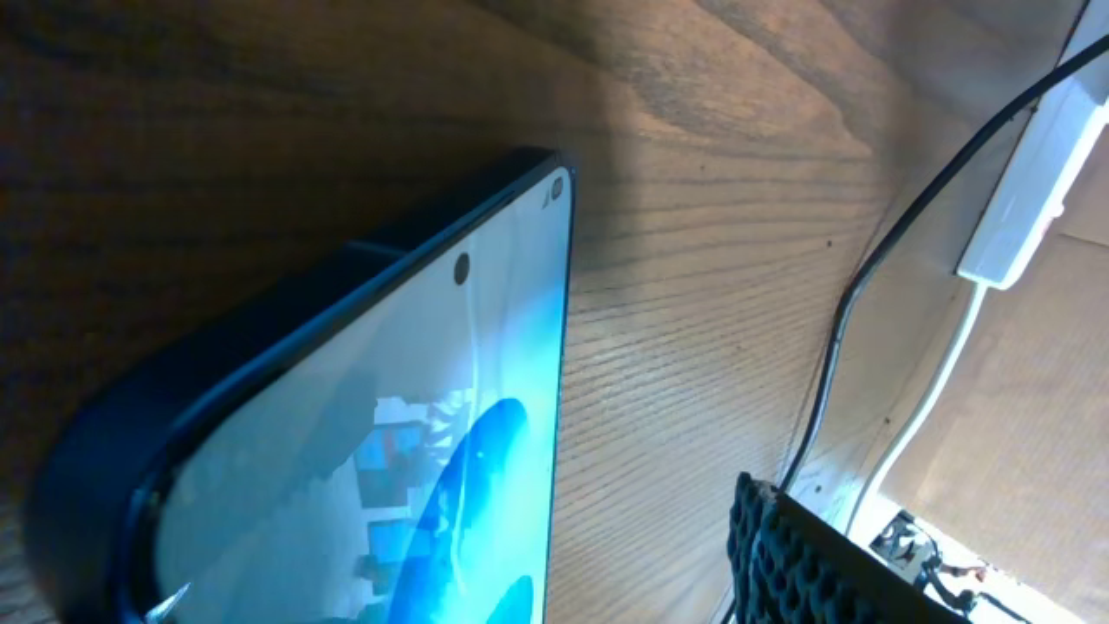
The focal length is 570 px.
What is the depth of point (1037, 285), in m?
0.623
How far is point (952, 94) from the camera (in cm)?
20.6
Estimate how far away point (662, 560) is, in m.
0.212
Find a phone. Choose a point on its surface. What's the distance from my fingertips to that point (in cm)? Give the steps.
Where the fingertips would meet: at (553, 512), depth ≈ 9.5 cm
Phone: at (302, 477), depth ≈ 6.5 cm
Forward = object depth − fingertip depth = 6.5 − 9.5 = -3.0 cm
Right of the fingertips ≈ -2.9 cm
Down from the fingertips ≈ -1.5 cm
Distance = √(forward² + right² + down²) = √((-3.0)² + (-2.9)² + (-1.5)²) = 4.4 cm
